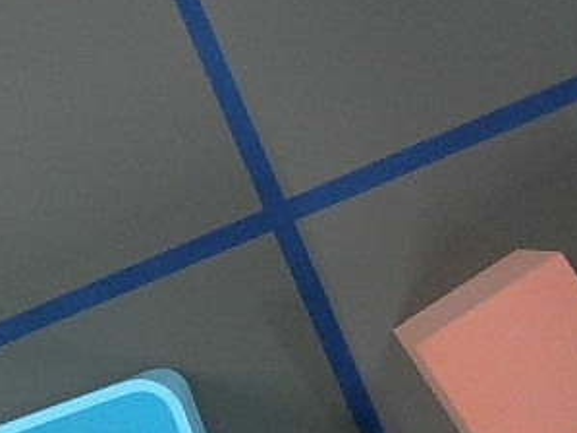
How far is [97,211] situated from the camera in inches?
15.21

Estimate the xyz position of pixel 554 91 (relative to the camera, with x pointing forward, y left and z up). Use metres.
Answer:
(0.395, -0.110, 0.052)

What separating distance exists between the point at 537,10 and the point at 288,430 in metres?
0.206

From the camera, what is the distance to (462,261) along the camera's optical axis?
0.392 metres

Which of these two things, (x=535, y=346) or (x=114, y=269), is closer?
(x=535, y=346)

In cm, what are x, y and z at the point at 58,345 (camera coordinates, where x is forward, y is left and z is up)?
(38.5, 10.1, -5.7)

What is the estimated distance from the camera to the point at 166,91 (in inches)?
15.29

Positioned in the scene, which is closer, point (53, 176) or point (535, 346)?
point (535, 346)

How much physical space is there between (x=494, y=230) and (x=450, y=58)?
0.246ft

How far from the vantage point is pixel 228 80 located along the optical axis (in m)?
0.390

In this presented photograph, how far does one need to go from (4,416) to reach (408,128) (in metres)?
0.216

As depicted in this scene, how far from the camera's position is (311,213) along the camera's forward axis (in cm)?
39.0

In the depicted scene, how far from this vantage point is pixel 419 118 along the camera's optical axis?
0.392 m

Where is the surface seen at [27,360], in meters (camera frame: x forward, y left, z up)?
(0.384, 0.115, -0.064)

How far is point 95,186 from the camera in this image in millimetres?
386

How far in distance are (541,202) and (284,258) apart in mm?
109

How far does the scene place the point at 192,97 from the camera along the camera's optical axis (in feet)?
1.276

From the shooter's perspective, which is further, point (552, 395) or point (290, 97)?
point (290, 97)

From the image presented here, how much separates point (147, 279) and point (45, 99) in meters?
0.091

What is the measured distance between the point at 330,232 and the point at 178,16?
115 millimetres

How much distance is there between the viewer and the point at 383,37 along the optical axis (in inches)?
15.45
